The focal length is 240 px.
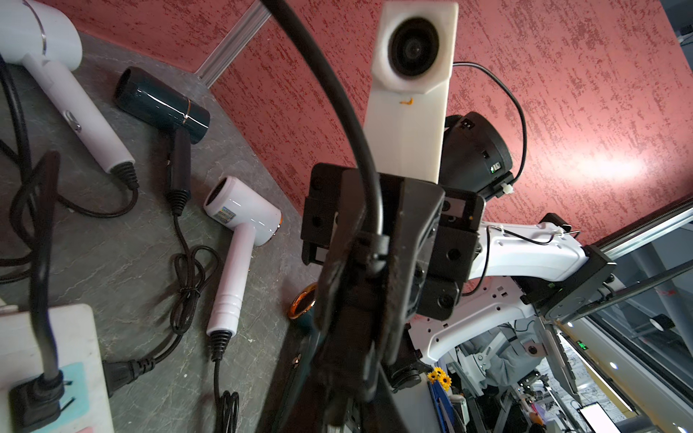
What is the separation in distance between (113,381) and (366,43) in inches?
28.94

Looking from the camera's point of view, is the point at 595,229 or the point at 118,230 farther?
the point at 595,229

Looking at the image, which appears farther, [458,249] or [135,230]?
[135,230]

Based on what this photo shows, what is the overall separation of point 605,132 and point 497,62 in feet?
1.030

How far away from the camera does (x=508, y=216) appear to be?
685mm

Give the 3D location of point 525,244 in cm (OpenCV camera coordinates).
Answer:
(23.4, 3.5, 31.4)

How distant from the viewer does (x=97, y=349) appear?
191mm

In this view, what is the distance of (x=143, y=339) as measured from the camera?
245 mm

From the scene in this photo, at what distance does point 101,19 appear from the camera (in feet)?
1.376

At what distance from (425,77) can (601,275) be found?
0.391 meters

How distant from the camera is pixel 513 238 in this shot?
1.038 feet

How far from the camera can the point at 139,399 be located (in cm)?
21.8

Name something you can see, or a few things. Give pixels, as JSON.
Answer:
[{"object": "black cord", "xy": [337, 93]}]

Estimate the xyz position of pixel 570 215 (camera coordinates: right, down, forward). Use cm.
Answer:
(61.6, 0.2, 66.0)

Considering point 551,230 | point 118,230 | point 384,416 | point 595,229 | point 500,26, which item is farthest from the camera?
point 595,229

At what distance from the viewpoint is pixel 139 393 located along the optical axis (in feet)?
0.722

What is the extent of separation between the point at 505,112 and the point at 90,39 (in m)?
0.862

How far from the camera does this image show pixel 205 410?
25.5 cm
